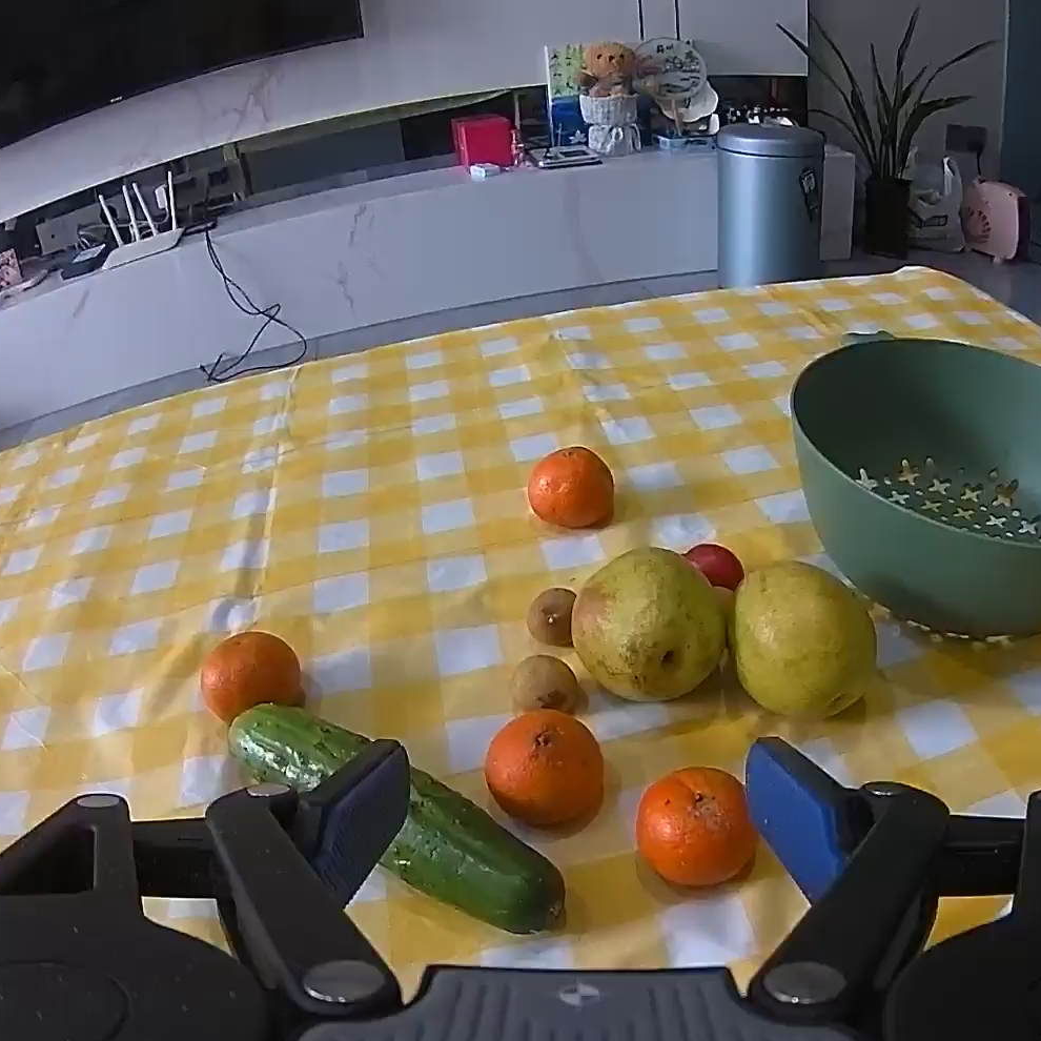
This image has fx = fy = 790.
**Please work out how wide the lone orange at (570, 486) is.**
Around 1.8 inches, I'd say.

**Give the depth of the lone orange at (570, 486) relative to the camera.**
Its depth is about 16.2 inches.

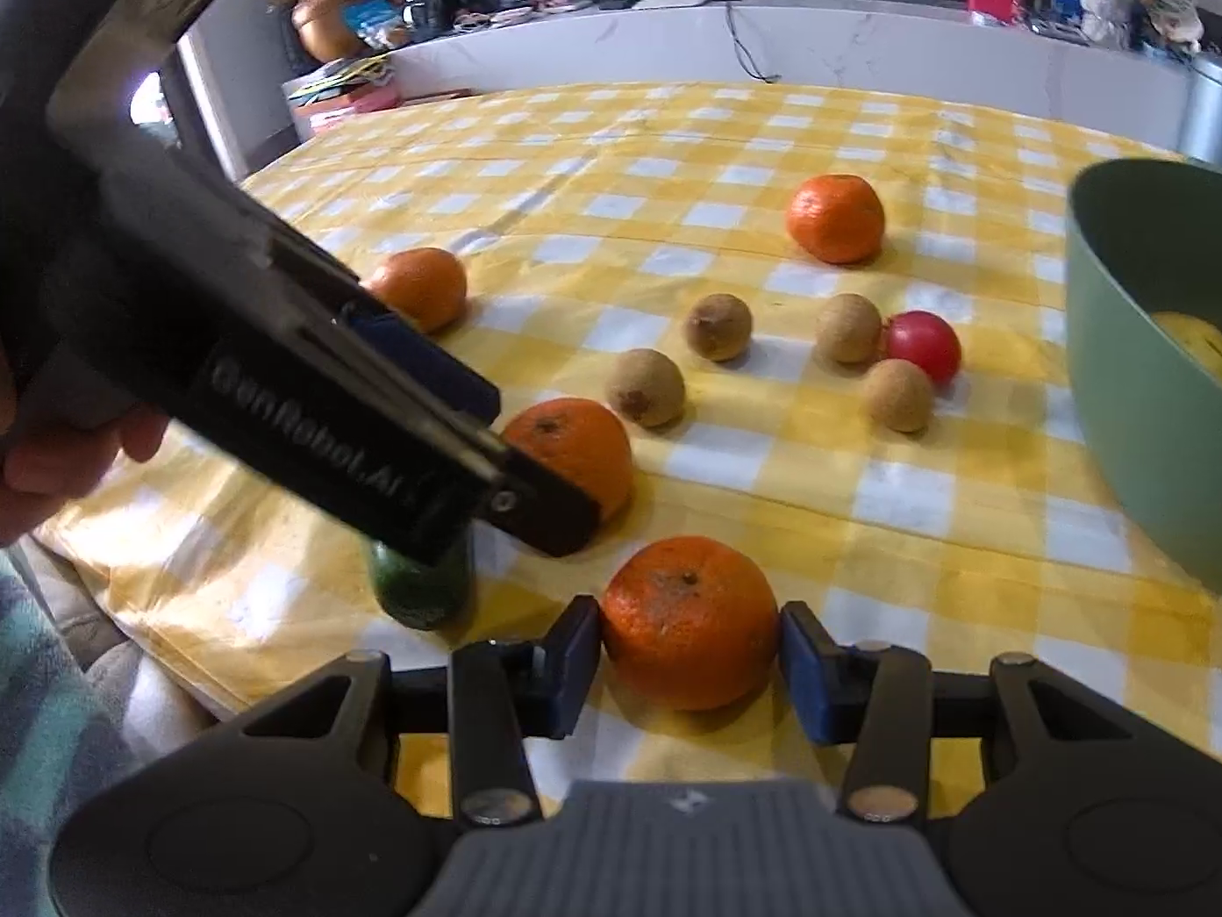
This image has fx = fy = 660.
**Please work out how wide the orange at (689, 619) is.**
Around 1.4 inches, I'd say.

**Give the depth of the orange at (689, 619) relative to the camera.**
Its depth is about 5.0 inches.

